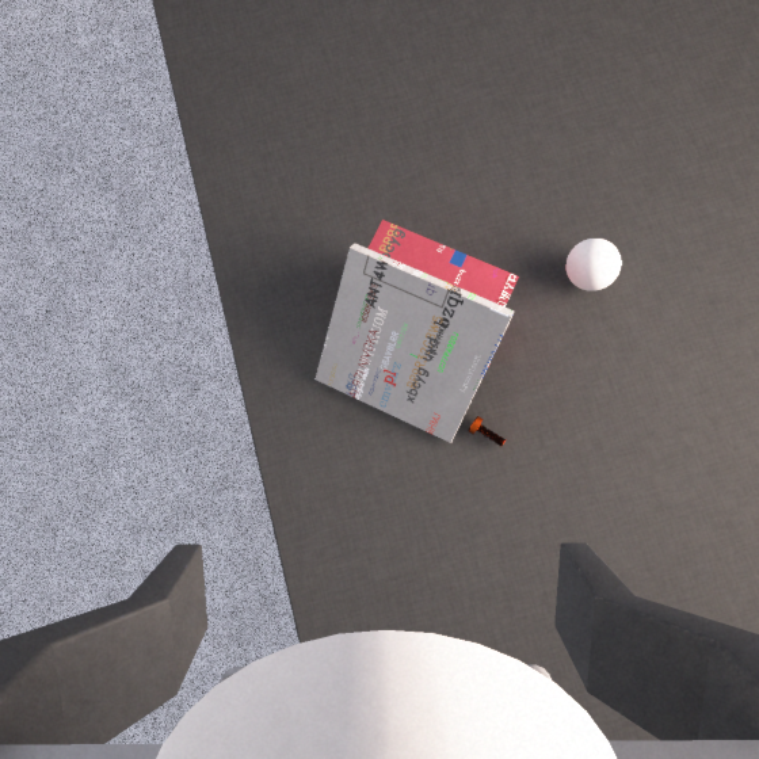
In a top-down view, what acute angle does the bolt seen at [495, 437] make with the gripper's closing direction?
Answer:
About 34°.
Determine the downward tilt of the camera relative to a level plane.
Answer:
About 78°.
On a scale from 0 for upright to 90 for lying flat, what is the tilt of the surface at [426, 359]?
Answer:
About 46°.
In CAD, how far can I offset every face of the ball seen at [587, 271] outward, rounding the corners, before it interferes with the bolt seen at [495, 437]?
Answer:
About 5 inches.
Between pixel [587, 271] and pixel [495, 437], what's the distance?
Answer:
About 6 inches.
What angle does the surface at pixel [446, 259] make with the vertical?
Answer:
About 90°.
